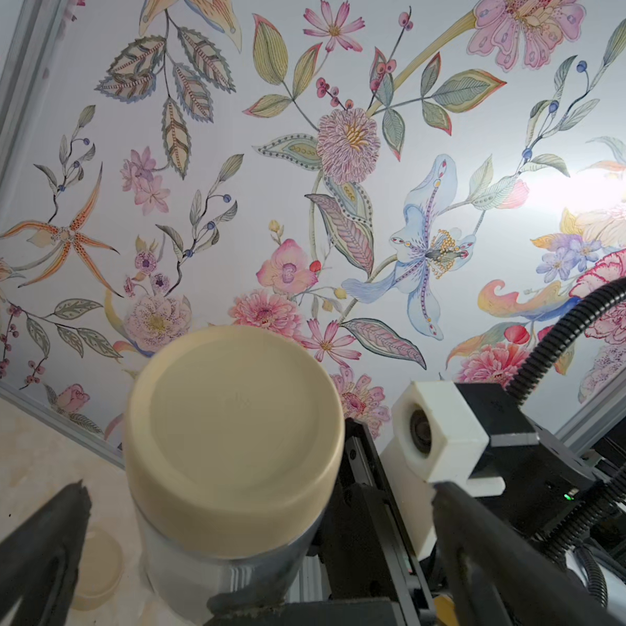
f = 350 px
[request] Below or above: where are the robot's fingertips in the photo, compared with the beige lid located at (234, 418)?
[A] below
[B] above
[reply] A
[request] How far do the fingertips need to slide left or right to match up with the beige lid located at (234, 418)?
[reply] Left by 0.010 meters.
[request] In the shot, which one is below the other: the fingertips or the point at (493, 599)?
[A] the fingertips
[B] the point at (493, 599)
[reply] B
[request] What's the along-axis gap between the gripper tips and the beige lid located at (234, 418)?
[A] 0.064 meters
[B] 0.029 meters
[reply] B
